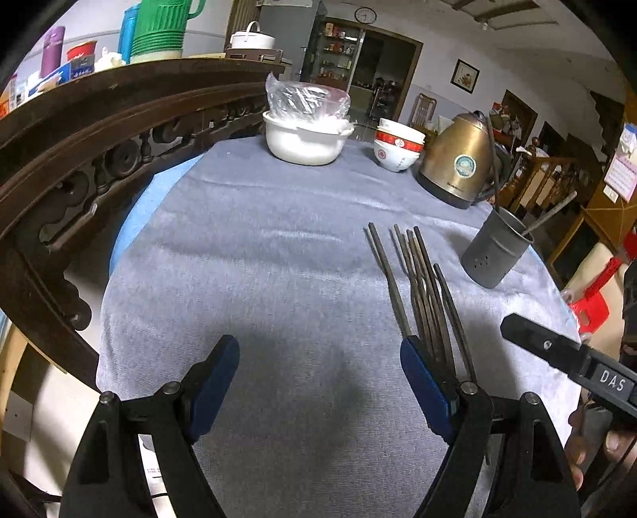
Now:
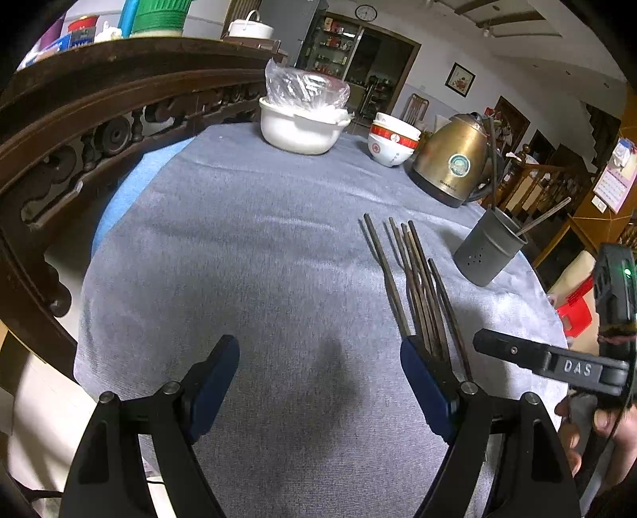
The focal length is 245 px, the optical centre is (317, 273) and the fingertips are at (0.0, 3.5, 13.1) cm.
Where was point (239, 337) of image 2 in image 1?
[244, 343]
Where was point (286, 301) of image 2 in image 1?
[292, 312]
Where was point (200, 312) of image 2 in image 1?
[211, 325]
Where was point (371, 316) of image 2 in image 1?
[374, 324]
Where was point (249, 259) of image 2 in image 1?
[256, 274]
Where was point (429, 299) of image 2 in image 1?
[434, 305]
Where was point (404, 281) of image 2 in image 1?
[408, 288]
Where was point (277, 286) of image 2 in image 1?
[283, 298]
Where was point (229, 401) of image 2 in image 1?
[233, 405]
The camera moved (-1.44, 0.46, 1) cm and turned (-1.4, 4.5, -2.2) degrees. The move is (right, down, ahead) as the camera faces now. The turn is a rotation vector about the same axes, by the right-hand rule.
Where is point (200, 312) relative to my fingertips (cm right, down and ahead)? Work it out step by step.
In image 1: (211, 325)
Lens distortion: small
With the camera's turn undone = (211, 325) rotated by (1.4, -4.5, 2.2) degrees = (186, 316)
Disparity in x = 186 - 200 = -14 px
Pixels from centre = 186 - 317 = -131 px
Depth = (focal length * move right - pixels from centre * move ahead) / disparity = (245 * (-1.44) - (-131) * 1) / (-14) = (-352.8 - (-131)) / (-14) = -221.8 / (-14) = 15.8 cm
Right of the camera ~ -8.2 cm
Down from the camera ~ 2.8 cm
From the fingertips = (right, down, depth) - fingertips = (-8.2, 2.8, 15.8) - (0.0, 3.5, 13.1) = (-8.2, -0.7, 2.7) cm
Between the fingers? no
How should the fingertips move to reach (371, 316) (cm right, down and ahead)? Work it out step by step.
In image 1: (374, 324)
Lens distortion: small
With the camera's turn undone = (374, 324) rotated by (1.4, -4.5, 2.2) degrees = (352, 319)
Disparity in x = 352 - 371 = -19 px
Pixels from centre = 352 - 317 = 35 px
Depth = (focal length * move right - pixels from centre * move ahead) / disparity = (245 * (-1.44) - 35 * 1) / (-19) = (-352.8 - 35) / (-19) = -387.8 / (-19) = 20.4 cm
Right of the camera ~ 4.6 cm
Down from the camera ~ 3.7 cm
From the fingertips = (right, down, depth) - fingertips = (4.6, 3.7, 20.4) - (0.0, 3.5, 13.1) = (4.6, 0.2, 7.3) cm
Between the fingers? no
